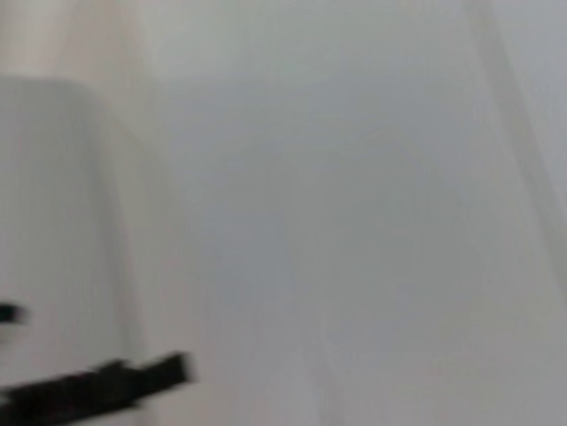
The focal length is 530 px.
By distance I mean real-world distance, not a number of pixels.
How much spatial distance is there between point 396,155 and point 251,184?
0.177 metres

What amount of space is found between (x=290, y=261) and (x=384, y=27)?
264 mm

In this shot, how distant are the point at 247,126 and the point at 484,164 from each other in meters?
0.272

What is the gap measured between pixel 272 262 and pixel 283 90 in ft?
0.642

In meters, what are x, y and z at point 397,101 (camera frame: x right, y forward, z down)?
(0.109, 0.541, -0.114)

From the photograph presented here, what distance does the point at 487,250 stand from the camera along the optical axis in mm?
484

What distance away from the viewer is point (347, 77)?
570mm

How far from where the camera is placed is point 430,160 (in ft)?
1.706

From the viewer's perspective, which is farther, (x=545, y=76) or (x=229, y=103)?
(x=229, y=103)

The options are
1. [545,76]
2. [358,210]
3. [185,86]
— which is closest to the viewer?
[545,76]

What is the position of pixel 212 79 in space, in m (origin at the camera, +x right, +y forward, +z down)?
(-0.095, 0.663, -0.167)

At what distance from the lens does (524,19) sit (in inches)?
17.99

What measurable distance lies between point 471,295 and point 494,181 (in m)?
0.106

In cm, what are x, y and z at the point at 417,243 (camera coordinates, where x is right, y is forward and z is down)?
(12.3, 51.6, 2.7)

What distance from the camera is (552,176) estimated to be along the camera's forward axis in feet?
1.471

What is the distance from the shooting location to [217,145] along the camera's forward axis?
0.655m

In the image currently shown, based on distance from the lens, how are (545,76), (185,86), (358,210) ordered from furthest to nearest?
(185,86), (358,210), (545,76)

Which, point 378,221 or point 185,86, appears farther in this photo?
point 185,86

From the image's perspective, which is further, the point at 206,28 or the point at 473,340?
the point at 206,28

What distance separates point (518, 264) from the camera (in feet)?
1.546

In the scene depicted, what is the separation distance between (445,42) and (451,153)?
109 millimetres

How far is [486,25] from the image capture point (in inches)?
19.23

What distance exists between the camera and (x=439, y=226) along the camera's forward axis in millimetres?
507
